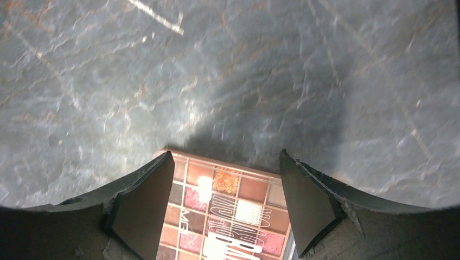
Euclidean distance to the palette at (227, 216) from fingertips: 0.05 m
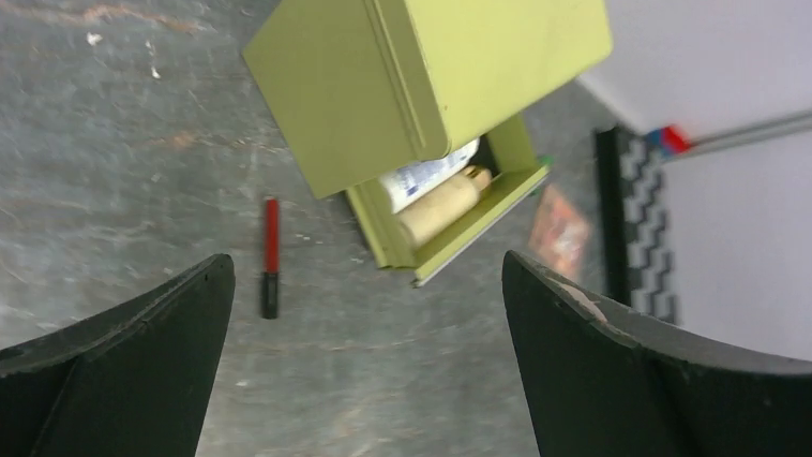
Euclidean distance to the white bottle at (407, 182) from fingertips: 0.28 m
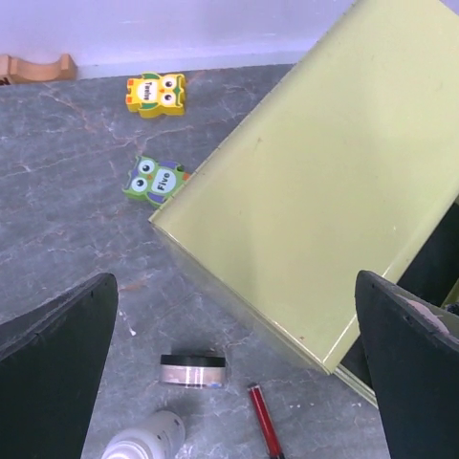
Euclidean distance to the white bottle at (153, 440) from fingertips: 0.20 m
